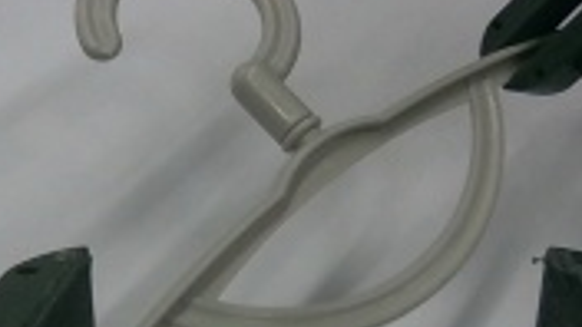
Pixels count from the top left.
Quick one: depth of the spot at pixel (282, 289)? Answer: 23.6 centimetres
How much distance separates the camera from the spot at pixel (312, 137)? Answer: 21.4 centimetres
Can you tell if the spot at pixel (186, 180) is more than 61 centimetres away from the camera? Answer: No
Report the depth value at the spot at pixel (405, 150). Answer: 29.1 centimetres
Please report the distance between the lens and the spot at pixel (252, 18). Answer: 33.7 centimetres
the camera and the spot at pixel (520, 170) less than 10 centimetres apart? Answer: No
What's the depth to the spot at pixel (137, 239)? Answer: 24.2 centimetres
